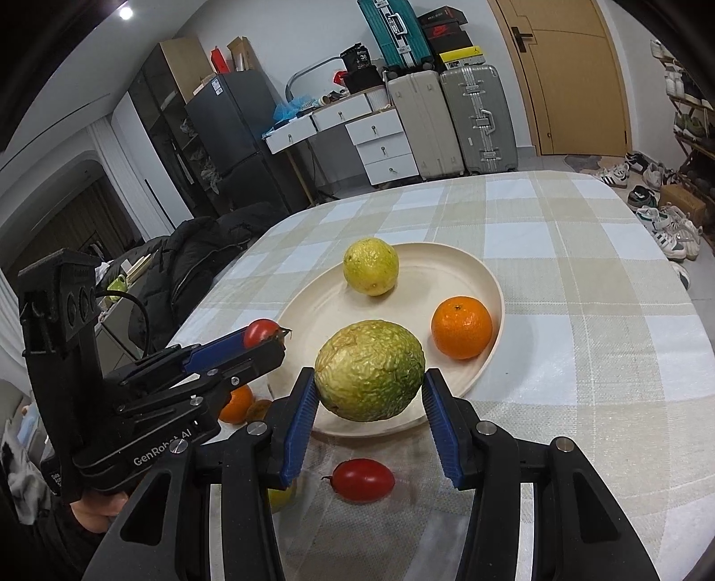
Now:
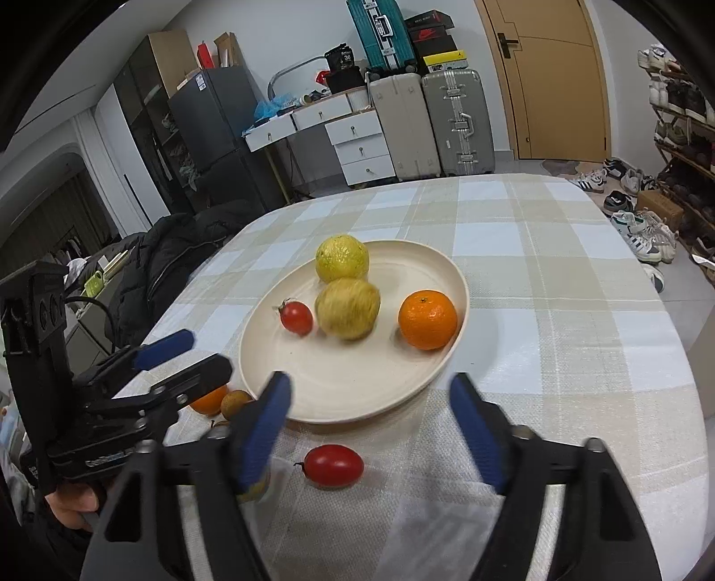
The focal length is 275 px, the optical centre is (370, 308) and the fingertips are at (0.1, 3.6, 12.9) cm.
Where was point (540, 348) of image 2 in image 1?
[575, 356]
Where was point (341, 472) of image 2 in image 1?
[371, 487]
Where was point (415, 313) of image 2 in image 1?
[450, 322]
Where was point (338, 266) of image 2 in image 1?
[367, 270]
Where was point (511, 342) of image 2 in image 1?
[546, 350]
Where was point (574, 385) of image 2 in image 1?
[609, 395]
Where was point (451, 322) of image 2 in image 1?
[486, 330]
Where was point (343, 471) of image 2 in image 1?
[373, 486]
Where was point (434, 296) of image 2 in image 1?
[468, 302]
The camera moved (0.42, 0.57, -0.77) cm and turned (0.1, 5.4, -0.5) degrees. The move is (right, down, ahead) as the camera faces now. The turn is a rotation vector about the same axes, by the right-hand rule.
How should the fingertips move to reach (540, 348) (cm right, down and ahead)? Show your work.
Match in image 1: (575, 356)
Lens distortion: too large to triangulate
Estimated depth ≈ 16.9 cm
Right of the camera ≈ 12.2 cm
Down from the camera ≈ 2.9 cm
From the fingertips = (right, down, depth) − fingertips = (12.2, 2.9, 16.9) − (0.1, 3.6, 12.9) = (12.1, -0.7, 4.0) cm
Between the fingers? no
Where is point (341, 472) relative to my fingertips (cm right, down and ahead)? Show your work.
Match in image 1: (371, 487)
Lens distortion: too large to triangulate
Estimated depth ≈ 13.1 cm
Right of the camera ≈ -1.6 cm
Down from the camera ≈ 9.0 cm
From the fingertips = (right, down, depth) − fingertips = (-1.6, 9.0, 13.1) − (0.1, 3.6, 12.9) = (-1.7, 5.4, 0.2) cm
Between the fingers? no
